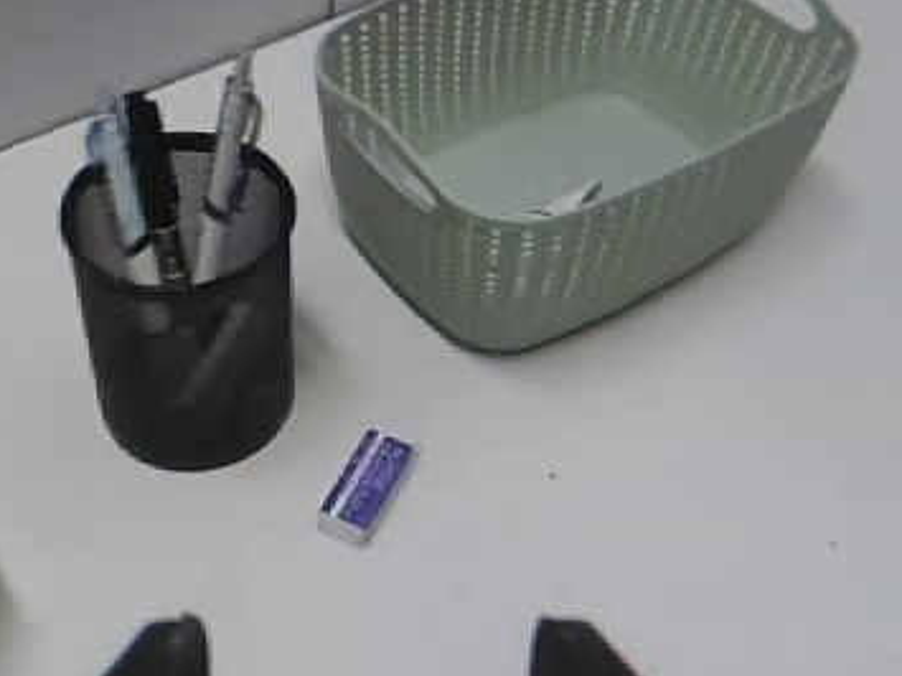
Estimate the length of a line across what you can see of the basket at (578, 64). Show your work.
Physical span ≈ 21.7 cm
Opposite edges: (345, 223), (831, 15)
Span in pixels = √((831 - 345)² + (223 - 15)²) = 529 px
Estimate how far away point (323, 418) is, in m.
0.493
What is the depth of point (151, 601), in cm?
44.1
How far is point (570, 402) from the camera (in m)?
0.499
